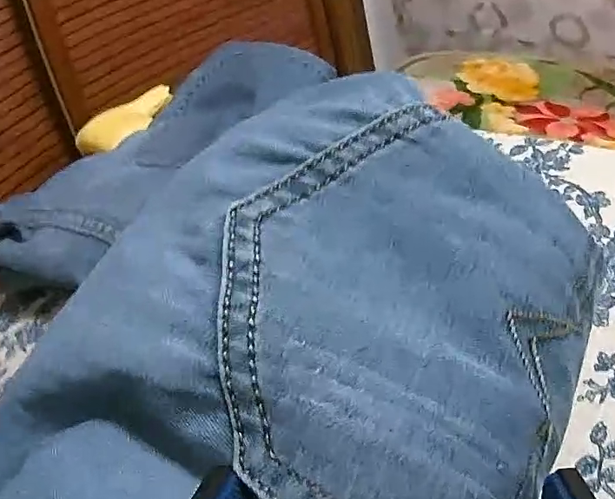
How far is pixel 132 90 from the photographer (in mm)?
889

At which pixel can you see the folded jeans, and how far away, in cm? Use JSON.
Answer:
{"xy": [313, 338], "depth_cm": 13.2}

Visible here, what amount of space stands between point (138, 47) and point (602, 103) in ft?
3.004

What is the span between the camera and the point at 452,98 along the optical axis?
1.105 m

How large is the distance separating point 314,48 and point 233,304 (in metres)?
1.192

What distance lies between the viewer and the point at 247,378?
125 mm

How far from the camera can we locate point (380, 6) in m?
2.059

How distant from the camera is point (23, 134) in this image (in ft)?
2.509

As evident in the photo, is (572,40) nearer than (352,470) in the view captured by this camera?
No

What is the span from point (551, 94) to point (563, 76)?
0.104 m

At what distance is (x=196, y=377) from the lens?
126mm

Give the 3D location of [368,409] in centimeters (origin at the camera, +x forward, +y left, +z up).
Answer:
(12.1, -1.4, -3.7)

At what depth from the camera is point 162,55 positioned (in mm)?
919

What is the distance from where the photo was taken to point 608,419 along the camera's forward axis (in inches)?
7.18

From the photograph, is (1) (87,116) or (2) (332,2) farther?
(2) (332,2)

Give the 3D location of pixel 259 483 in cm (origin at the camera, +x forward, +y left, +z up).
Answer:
(11.3, 1.2, -5.1)

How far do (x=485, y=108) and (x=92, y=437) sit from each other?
1.069 metres

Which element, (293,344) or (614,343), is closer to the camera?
(293,344)
